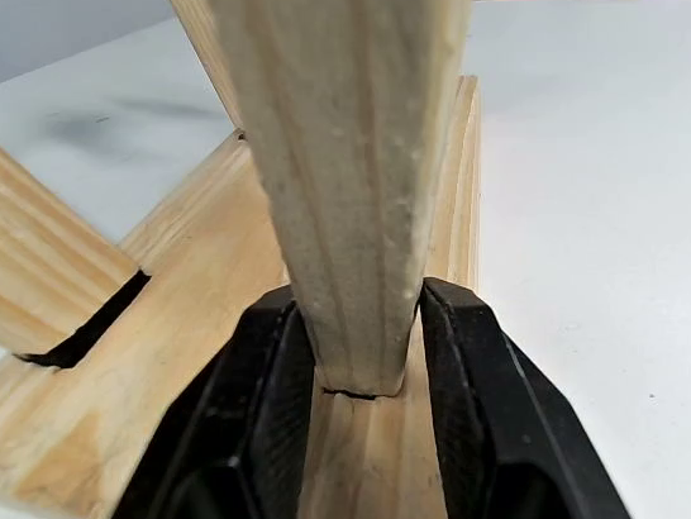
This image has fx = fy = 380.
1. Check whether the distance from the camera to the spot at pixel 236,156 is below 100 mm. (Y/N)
N.
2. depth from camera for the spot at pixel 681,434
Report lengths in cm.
It's about 8.9 cm away.
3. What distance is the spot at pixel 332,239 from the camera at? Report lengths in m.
0.064 m, roughly.
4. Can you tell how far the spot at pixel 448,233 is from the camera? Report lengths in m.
That's 0.153 m.
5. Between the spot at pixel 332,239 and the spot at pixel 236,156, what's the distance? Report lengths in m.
My estimate is 0.193 m.
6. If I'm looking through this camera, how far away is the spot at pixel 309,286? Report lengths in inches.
Maybe 2.9 in.
